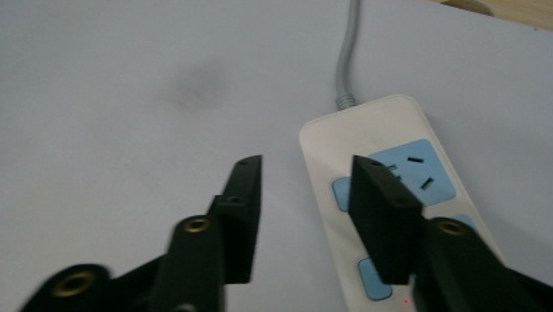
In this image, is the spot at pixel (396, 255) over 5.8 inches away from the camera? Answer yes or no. no
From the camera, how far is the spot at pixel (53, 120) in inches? 10.8 inches
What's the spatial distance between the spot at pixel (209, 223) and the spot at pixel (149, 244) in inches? 5.8 inches
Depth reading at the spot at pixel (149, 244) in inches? 7.7 inches
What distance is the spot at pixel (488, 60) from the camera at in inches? 7.5 inches
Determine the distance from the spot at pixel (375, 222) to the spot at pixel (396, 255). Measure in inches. 0.4 inches
